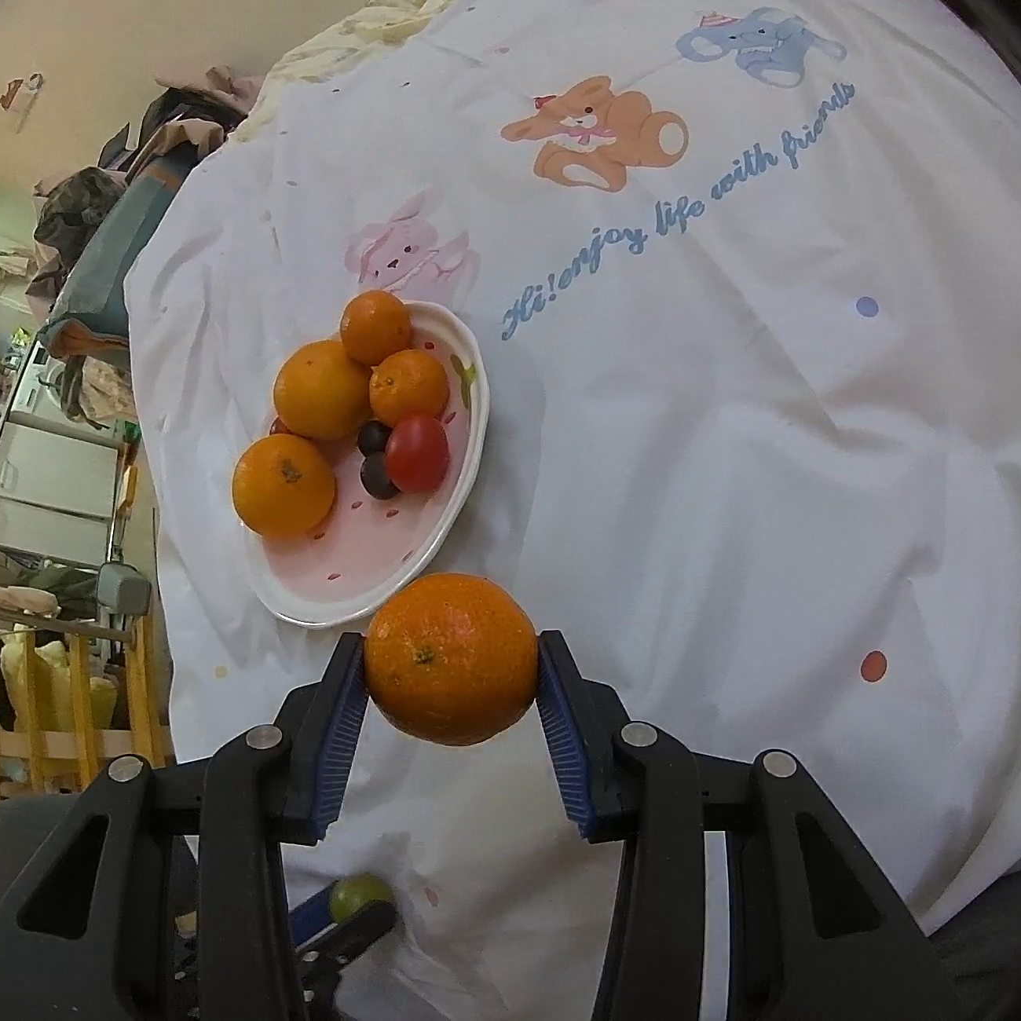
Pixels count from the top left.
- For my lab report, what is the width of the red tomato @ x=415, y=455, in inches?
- 1.3 in
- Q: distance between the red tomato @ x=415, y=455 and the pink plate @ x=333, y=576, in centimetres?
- 9.1 cm
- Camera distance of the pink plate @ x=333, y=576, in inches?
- 10.8 in
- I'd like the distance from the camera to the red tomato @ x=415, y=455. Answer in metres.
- 0.234 m
